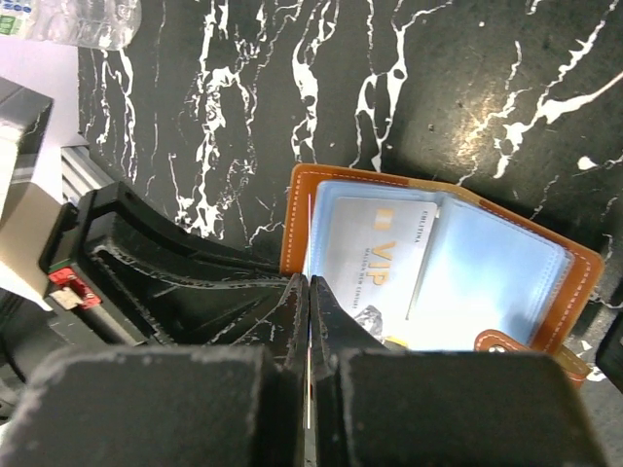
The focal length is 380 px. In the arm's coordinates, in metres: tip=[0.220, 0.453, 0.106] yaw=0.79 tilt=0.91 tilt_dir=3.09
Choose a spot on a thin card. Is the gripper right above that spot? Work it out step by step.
Thin card: at (377, 242)
Where the gripper would land: (387, 254)
Error right in the picture ≈ -0.004 m
Error up in the picture ≈ 0.006 m
Picture right, in the arm's axes = (cos(yaw), sin(yaw)) = (cos(0.79), sin(0.79)) = (0.704, 0.710)
Picture up, in the arm's axes = (-sin(yaw), cos(yaw)) = (-0.710, 0.704)
Move = error right × picture right + error up × picture up = -0.004 × (0.704, 0.710) + 0.006 × (-0.710, 0.704) = (-0.007, 0.001) m
Target = tip + move = (0.220, 0.453) + (-0.007, 0.001) = (0.213, 0.454) m
Length of the move = √((-0.007)² + 0.001²) = 0.007 m
Lined up (within 0.02 m)? 0.007 < 0.02, so yes
